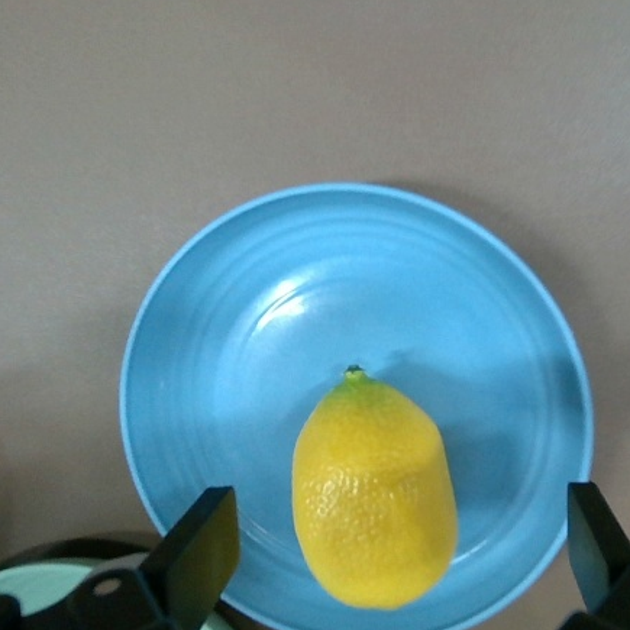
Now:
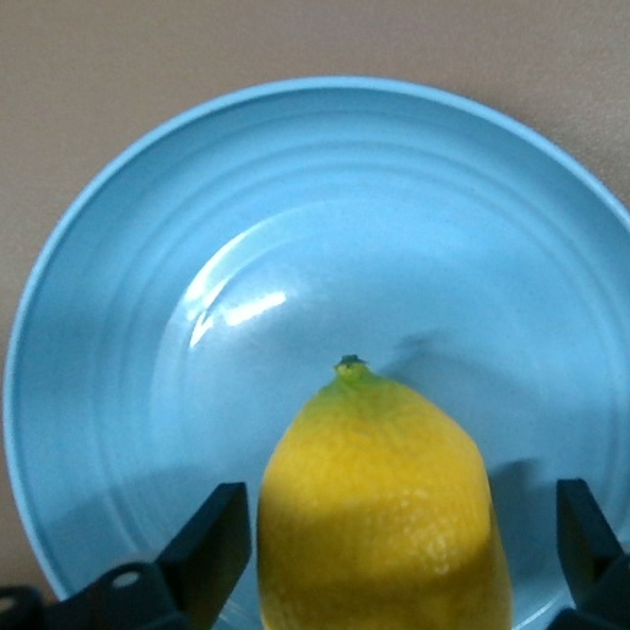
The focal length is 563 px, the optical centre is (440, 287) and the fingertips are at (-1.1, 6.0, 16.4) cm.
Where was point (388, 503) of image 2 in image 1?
[374, 459]
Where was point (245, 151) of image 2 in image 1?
[285, 223]
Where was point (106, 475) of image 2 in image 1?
[182, 419]
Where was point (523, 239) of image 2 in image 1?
[473, 287]
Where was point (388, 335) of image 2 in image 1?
[381, 349]
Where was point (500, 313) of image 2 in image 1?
[457, 336]
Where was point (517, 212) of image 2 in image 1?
[468, 269]
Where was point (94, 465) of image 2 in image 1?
[175, 412]
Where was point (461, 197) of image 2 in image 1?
[431, 257]
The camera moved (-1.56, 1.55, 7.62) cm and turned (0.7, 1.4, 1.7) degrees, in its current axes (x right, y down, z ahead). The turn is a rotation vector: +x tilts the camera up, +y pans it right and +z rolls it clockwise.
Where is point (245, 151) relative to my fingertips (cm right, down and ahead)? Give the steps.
Same point in image 1: (285, 223)
Lens distortion: small
Corrected for the turn = (285, 223) rotated by (-0.7, -1.4, -1.7) degrees = (269, 234)
Shift in y = 234 - 151 = 83 px
Pixels from centre = 234 - 287 = -53 px
Depth = (focal length * move down - pixels from centre * move ahead) / shift = (563 * 1.55 - (-53) * 7.62) / 83 = (872.65 - (-403.86)) / 83 = 1276.51 / 83 = 15.4 cm
Right of the camera = (x - centre x) * depth / focal length = (245 - 440) * 15.4 / 563 = -5.3 cm
Down from the camera = (y - centre y) * depth / focal length = (151 - 287) * 15.4 / 563 = -3.7 cm
Offset = (right, down, depth) - fingertips = (-5.3, -3.7, 15.4) - (-1.1, 6.0, 16.4) = (-4.2, -9.7, -1.0) cm
Is that point where the fingertips would close? no
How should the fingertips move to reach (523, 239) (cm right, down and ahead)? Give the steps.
Same point in image 1: (473, 287)
Lens distortion: small
Corrected for the turn = (473, 287) rotated by (-0.7, -1.4, -1.7) degrees = (459, 293)
Shift in x = 459 - 523 = -64 px
Pixels from centre = 459 - 440 = 19 px
Depth = (focal length * move right - pixels from centre * move ahead) / shift = (563 * (-1.56) - 19 * 7.62) / (-64) = (-878.28 - 144.78) / (-64) = -1023.06 / (-64) = 16.0 cm
Right of the camera = (x - centre x) * depth / focal length = (523 - 440) * 16.0 / 563 = 2.4 cm
Down from the camera = (y - centre y) * depth / focal length = (239 - 287) * 16.0 / 563 = -1.4 cm
Offset = (right, down, depth) - fingertips = (2.4, -1.4, 16.0) - (-1.1, 6.0, 16.4) = (3.5, -7.4, -0.4) cm
Is that point where the fingertips would close? no
